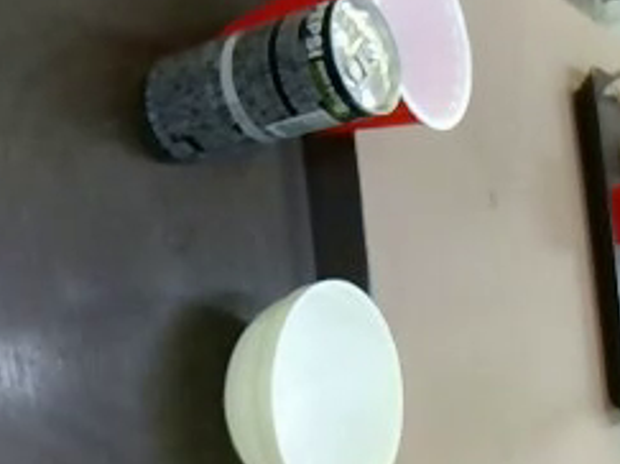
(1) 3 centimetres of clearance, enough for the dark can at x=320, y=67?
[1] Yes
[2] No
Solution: 2
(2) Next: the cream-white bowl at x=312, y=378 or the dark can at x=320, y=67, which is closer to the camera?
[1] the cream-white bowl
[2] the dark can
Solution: 2
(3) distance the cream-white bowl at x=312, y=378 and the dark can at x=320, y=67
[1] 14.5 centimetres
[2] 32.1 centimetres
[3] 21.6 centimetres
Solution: 1
